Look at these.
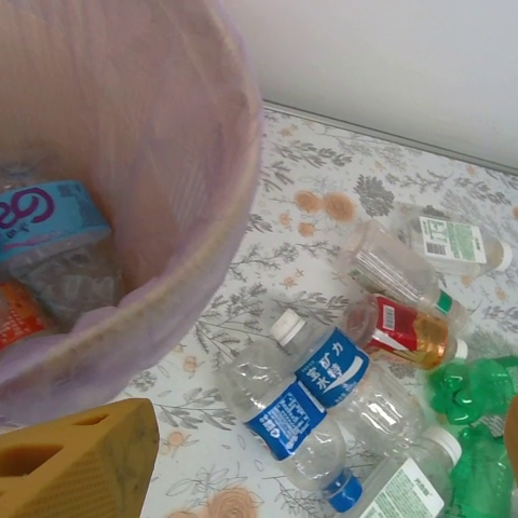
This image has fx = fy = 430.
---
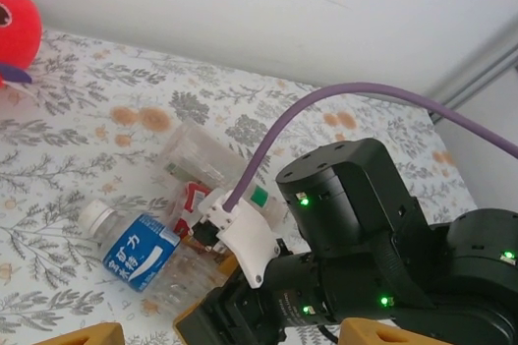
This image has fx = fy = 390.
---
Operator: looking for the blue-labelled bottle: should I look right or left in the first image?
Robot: right
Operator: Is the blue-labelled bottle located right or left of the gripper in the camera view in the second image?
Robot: left
